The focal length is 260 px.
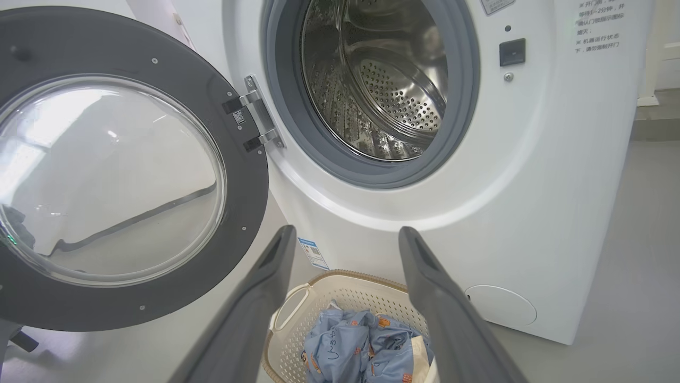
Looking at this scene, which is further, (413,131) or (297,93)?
(413,131)

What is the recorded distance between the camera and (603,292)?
430mm

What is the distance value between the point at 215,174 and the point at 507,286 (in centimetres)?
48.5

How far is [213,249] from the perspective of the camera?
470 millimetres

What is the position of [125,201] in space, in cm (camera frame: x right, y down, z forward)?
(-31.7, 1.6, 37.9)

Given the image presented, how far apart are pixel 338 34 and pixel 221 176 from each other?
0.401 m

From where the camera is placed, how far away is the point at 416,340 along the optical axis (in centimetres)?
34.7

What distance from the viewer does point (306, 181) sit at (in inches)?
20.62

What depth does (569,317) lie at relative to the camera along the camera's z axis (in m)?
0.336

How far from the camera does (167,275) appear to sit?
42.5 centimetres

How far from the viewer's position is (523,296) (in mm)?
361

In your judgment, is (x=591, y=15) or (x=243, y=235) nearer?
(x=591, y=15)

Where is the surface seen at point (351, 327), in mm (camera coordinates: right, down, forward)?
(20, 206, 392)

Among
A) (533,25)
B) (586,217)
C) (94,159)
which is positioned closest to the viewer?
(533,25)

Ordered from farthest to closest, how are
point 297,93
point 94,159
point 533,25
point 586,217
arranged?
point 297,93
point 94,159
point 586,217
point 533,25

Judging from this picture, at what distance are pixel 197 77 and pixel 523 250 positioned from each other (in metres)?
0.514

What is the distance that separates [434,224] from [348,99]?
1.268ft

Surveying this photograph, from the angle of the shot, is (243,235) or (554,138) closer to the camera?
(554,138)

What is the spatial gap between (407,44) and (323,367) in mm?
628

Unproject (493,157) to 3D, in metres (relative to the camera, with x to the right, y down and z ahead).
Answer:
(0.177, -0.038, 0.294)

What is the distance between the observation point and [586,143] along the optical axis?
0.727ft

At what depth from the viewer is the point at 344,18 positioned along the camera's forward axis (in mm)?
562

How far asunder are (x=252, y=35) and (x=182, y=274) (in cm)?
40.6
